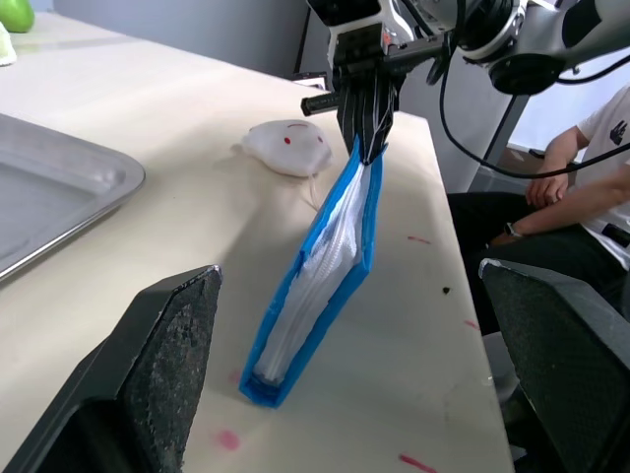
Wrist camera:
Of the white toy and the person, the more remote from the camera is the person.
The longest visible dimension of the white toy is 9.1 cm.
